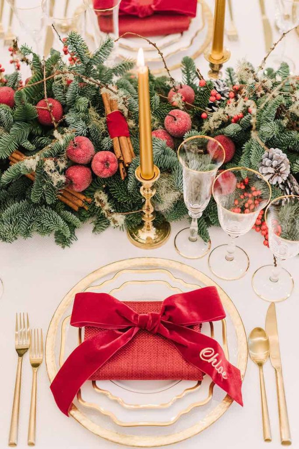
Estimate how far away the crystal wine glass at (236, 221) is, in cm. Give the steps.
Endpoints: (249, 168), (215, 276)
Actual size ≈ 22.2 cm
Size in pixels = sqrt((249 - 215)^2 + (276 - 168)^2) = 113 px
Focal length ≈ 430 px
Distance from the camera = focal length * actual size / size in pixels = 430 * 22.2 / 113 = 84.5 cm
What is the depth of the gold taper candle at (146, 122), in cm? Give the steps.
Endpoints: (143, 50), (147, 180)
Actual size ≈ 21.1 cm
Size in pixels = sqrt((147 - 143)^2 + (180 - 50)^2) = 130 px
Distance from the camera = focal length * actual size / size in pixels = 430 * 21.1 / 130 = 69.8 cm
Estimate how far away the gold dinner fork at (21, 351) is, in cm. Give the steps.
Endpoints: (23, 313), (16, 446)
Actual size ≈ 25.4 cm
Size in pixels = sqrt((23 - 16)^2 + (446 - 313)^2) = 133 px
Distance from the camera = focal length * actual size / size in pixels = 430 * 25.4 / 133 = 82.1 cm
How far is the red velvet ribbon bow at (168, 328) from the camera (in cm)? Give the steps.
Endpoints: (50, 384), (240, 372)
Actual size ≈ 34.1 cm
Size in pixels = sqrt((240 - 50)^2 + (384 - 372)^2) = 190 px
Distance from the camera = focal length * actual size / size in pixels = 430 * 34.1 / 190 = 77.2 cm
